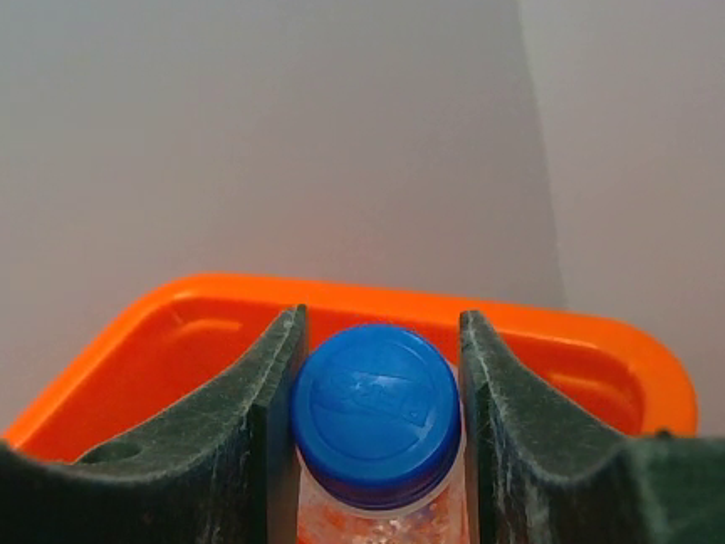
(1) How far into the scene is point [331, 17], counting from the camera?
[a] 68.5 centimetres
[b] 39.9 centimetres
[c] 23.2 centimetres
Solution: [b] 39.9 centimetres
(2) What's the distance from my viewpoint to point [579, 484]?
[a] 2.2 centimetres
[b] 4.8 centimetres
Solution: [b] 4.8 centimetres
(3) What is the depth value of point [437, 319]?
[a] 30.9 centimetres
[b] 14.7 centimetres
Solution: [a] 30.9 centimetres
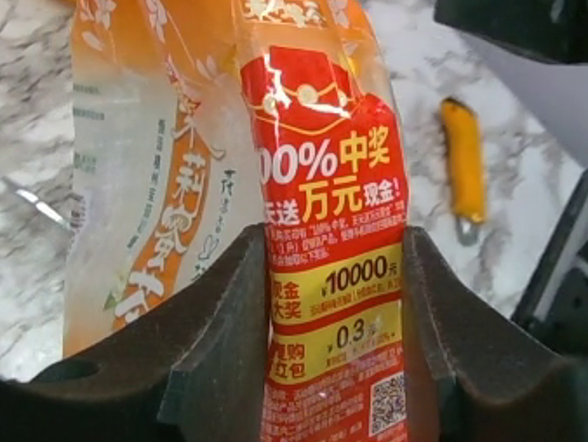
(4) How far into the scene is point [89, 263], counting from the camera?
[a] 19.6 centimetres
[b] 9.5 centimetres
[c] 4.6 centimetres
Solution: [a] 19.6 centimetres
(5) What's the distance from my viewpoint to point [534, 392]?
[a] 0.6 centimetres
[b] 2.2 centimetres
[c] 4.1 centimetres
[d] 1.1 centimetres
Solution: [c] 4.1 centimetres
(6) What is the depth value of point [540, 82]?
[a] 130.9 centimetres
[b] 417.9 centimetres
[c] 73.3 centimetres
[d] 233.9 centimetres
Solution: [c] 73.3 centimetres
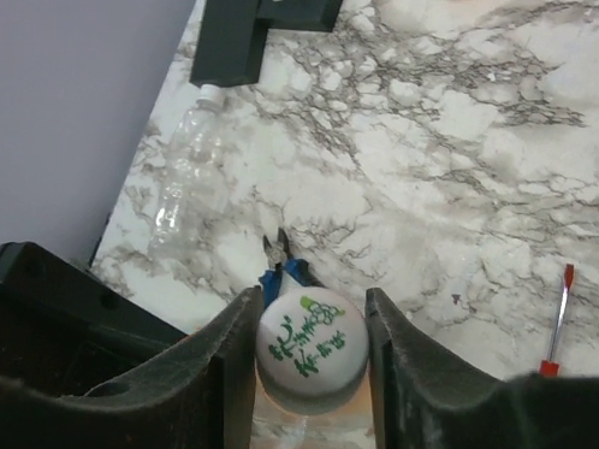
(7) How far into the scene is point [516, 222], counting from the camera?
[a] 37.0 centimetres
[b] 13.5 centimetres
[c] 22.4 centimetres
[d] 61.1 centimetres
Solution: [a] 37.0 centimetres
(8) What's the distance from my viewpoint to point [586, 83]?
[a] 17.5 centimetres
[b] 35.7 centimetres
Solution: [b] 35.7 centimetres
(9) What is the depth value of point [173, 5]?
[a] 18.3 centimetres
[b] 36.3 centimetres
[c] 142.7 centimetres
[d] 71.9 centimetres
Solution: [d] 71.9 centimetres
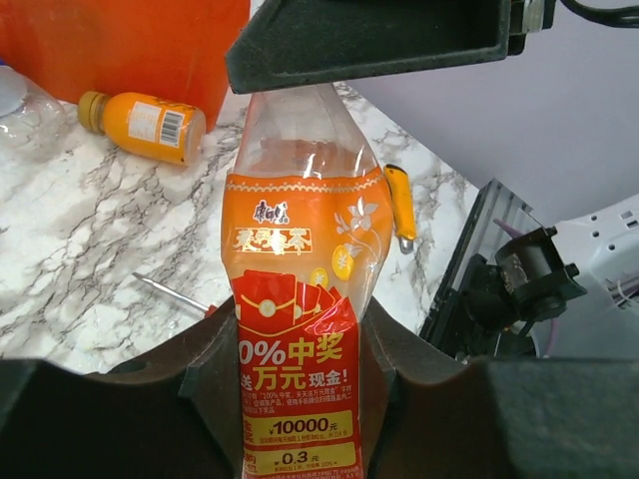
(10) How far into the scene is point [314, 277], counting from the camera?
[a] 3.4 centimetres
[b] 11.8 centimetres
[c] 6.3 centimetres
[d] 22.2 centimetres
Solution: [b] 11.8 centimetres
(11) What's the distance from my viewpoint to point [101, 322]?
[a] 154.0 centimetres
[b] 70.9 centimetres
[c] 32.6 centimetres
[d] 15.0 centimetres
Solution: [c] 32.6 centimetres
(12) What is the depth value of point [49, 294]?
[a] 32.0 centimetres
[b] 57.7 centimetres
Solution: [a] 32.0 centimetres
